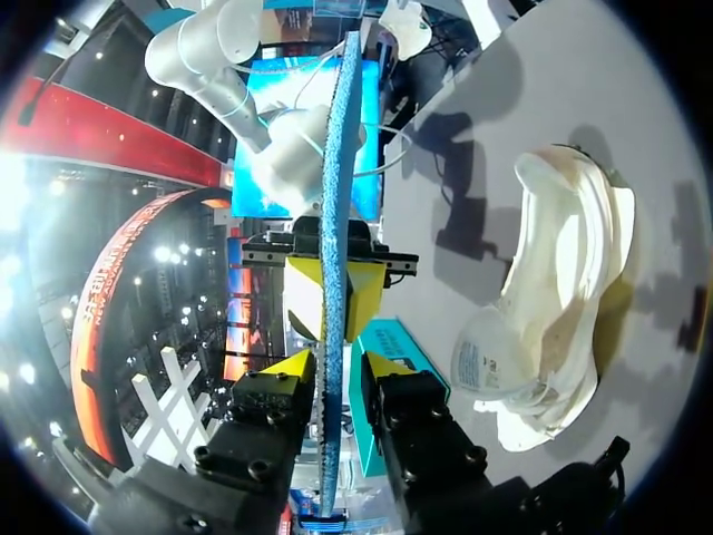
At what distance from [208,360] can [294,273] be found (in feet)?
24.61

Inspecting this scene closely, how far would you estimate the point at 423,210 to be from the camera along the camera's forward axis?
540 millimetres

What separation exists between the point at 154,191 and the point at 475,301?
576.5 cm

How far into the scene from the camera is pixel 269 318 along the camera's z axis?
20.453 ft

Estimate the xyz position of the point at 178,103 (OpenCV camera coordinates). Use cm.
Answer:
(-421.9, -406.6, 361.2)

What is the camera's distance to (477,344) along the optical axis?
13.1cm

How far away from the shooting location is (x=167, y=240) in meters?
4.13

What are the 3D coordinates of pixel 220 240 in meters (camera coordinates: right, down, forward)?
(-3.643, -0.751, 5.971)

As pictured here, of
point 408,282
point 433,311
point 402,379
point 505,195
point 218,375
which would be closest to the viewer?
point 402,379

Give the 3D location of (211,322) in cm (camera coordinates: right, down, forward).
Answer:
(-402.0, 163.8, 593.8)

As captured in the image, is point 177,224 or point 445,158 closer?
point 445,158

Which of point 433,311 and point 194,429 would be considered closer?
point 433,311

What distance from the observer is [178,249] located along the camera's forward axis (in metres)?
4.58

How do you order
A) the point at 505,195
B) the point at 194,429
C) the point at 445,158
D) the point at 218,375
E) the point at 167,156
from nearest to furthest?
the point at 505,195
the point at 445,158
the point at 167,156
the point at 194,429
the point at 218,375

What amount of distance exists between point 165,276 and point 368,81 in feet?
17.68

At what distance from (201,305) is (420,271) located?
6624 millimetres

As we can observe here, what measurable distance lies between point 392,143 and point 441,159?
39.6 cm

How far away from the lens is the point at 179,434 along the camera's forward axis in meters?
3.28

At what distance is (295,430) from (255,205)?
234.6 centimetres

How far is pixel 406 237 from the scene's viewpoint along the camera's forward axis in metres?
0.67

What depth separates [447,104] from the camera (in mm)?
374

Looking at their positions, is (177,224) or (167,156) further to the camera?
(177,224)

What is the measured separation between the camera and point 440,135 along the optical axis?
0.43m
